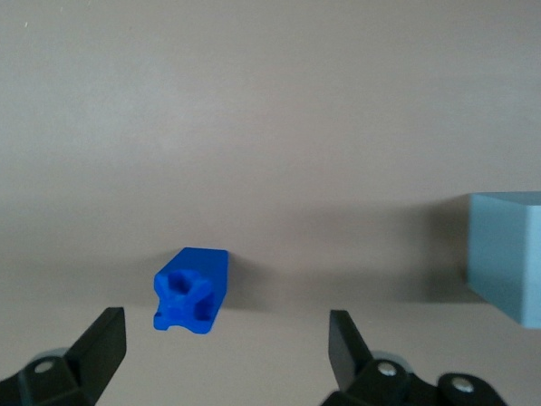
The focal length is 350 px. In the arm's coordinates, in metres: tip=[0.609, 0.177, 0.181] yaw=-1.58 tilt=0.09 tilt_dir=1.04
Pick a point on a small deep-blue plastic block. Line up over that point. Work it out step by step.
Small deep-blue plastic block: pixel (191, 283)
Going straight down, the gripper lands at: (260, 227)
Gap right in the picture ≈ -0.049 m
Gap up in the picture ≈ -0.028 m
Picture right, in the arm's axes = (cos(yaw), sin(yaw)) = (cos(-1.58), sin(-1.58)) = (-0.009, -1.000)
Picture up, in the arm's axes = (-sin(yaw), cos(yaw)) = (1.000, -0.009)
Move = gap right × picture right + gap up × picture up = -0.049 × (-0.009, -1.000) + (-0.028) × (1.000, -0.009) = (-0.028, 0.049) m
New position = tip + move = (0.609, 0.177) + (-0.028, 0.049) = (0.581, 0.226) m
Length of the move = √((-0.028)² + 0.049²) = 0.056 m
Lined up already (within 0.02 m)? 0.056 ≥ 0.02, so no
